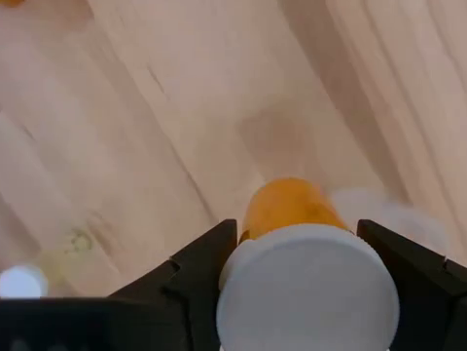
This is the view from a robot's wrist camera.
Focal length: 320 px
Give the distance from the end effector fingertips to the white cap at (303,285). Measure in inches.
about 1.2 inches
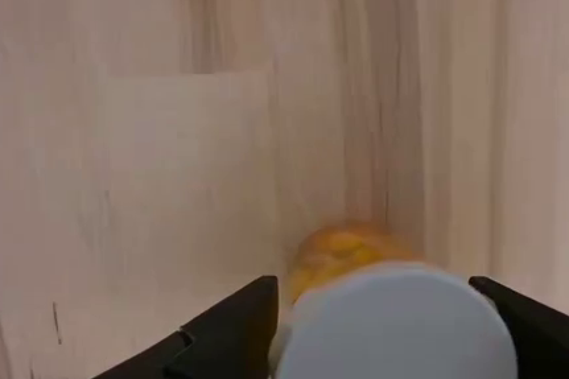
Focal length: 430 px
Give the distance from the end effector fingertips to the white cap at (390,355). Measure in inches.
about 1.3 inches
